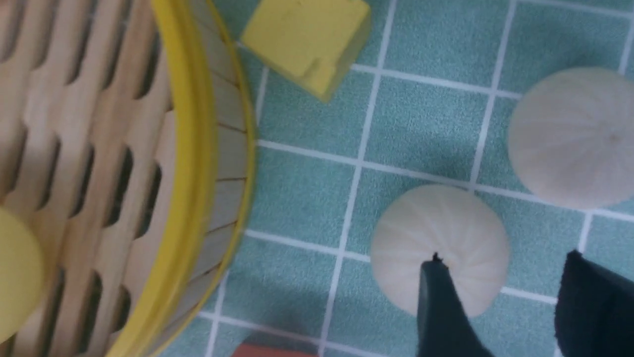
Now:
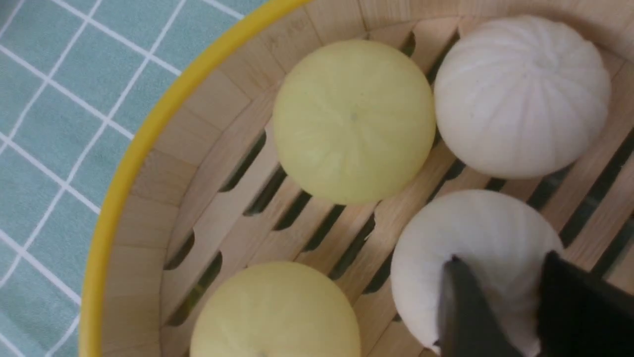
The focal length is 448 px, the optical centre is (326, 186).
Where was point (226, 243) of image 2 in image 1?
out of view
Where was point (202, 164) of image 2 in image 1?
out of view
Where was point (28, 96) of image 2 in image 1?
out of view
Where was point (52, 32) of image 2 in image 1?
out of view
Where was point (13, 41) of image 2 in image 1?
out of view
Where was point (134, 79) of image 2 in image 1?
out of view
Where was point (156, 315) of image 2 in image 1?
out of view
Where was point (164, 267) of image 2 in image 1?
out of view
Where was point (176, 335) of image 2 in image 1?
out of view
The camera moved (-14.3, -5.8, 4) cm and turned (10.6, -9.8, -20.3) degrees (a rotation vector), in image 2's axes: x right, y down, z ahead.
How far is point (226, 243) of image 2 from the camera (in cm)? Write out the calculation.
In image 1: out of view, so can't triangulate
Depth ≈ 18.7 cm
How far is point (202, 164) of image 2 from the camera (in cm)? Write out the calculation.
In image 1: out of view, so can't triangulate
Depth ≈ 19.4 cm
